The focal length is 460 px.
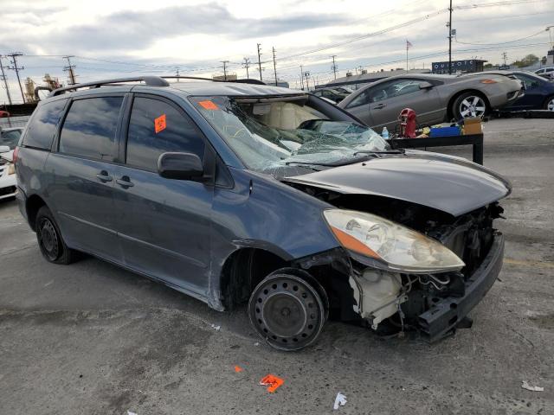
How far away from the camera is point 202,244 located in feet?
10.2

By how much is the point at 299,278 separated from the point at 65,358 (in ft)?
5.69

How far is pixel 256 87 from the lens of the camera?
4078 mm

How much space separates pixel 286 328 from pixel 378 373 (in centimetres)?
61

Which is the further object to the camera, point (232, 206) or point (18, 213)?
point (18, 213)

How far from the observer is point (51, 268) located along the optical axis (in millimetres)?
4941

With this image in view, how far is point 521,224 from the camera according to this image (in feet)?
16.9

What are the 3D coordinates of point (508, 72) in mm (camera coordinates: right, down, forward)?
(6210, -3633, 12242)

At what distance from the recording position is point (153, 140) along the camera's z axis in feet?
11.4

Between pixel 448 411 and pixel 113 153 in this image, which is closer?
pixel 448 411

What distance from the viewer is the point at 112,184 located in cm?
369

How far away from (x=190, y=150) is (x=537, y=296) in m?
2.81

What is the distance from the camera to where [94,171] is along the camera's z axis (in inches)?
153

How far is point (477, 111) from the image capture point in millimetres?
10031

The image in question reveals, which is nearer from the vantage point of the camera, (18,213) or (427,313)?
(427,313)

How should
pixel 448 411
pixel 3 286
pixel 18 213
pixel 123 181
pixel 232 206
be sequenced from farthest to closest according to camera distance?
pixel 18 213 → pixel 3 286 → pixel 123 181 → pixel 232 206 → pixel 448 411

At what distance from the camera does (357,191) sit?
2.64 m

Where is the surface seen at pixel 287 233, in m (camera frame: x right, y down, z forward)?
(0.06, 0.15, 2.70)

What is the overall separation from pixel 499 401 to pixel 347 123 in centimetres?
270

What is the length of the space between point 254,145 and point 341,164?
2.06 feet

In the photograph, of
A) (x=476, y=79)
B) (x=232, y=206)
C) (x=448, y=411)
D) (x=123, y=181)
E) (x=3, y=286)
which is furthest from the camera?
(x=476, y=79)

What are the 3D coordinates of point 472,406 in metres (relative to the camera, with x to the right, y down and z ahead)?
(1.01, 1.03, 2.35)

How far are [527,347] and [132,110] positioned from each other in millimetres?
3273
